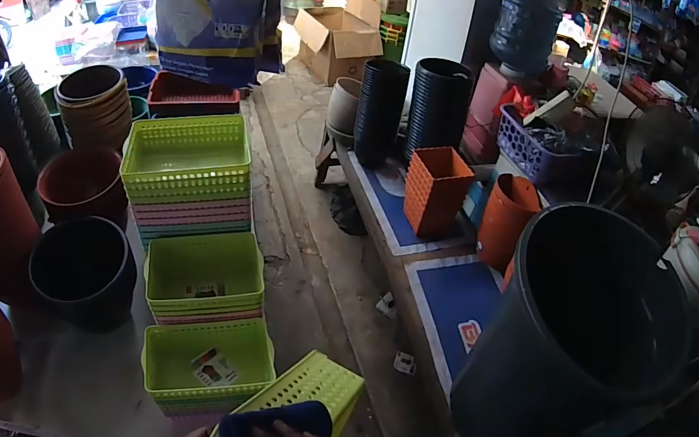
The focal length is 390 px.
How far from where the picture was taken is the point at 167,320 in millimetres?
779

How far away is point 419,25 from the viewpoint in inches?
70.79

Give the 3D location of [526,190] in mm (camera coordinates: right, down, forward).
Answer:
(616, -80, 1242)

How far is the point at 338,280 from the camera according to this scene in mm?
1920

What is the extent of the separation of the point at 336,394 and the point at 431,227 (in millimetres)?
1003

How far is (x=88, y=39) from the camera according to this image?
2067mm

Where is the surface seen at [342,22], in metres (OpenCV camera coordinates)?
(-0.001, -1.916, 3.501)

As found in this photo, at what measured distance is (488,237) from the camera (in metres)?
1.326

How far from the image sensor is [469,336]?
121.6 centimetres

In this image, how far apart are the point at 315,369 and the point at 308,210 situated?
67.04 inches

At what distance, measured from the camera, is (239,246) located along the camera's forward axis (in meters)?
0.895

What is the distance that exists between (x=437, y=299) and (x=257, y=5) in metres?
1.120

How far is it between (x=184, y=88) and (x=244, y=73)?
1.370 metres

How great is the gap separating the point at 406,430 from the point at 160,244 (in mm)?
1200

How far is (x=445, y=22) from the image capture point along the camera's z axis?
1.652 m

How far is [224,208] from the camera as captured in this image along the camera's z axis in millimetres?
841

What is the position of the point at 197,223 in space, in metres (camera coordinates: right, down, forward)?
(-0.345, 0.015, 0.843)
